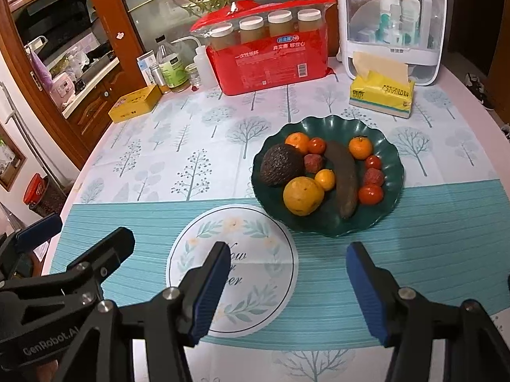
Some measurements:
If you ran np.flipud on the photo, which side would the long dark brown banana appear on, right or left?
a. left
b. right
b.
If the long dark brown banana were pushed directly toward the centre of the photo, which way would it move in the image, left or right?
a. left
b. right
a.
